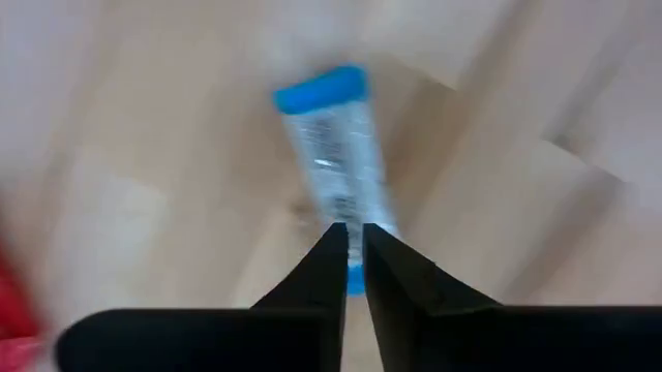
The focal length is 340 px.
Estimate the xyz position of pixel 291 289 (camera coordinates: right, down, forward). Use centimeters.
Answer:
(-0.7, 2.0, 6.4)

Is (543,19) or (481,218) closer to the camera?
(543,19)

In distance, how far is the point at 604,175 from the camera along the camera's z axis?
5.56 inches

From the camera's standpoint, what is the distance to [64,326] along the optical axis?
0.173 meters

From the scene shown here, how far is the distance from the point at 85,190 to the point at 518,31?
0.193 m

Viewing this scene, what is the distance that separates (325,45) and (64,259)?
0.158 m

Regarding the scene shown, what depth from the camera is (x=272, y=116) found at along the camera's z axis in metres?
0.139

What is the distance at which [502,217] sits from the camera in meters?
0.148

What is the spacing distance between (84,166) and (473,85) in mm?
169

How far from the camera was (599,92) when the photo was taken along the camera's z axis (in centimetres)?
13.2

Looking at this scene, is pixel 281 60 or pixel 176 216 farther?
pixel 176 216

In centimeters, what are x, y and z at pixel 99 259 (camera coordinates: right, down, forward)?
(-11.0, 3.6, 16.1)

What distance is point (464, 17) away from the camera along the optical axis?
4.96 inches

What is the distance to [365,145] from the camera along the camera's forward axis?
135mm

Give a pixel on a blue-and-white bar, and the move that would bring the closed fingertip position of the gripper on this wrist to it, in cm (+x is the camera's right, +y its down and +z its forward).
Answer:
[336,155], offset (-0.8, -3.0, 2.6)

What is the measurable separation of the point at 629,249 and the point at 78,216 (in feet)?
0.827

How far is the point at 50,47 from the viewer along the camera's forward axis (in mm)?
134
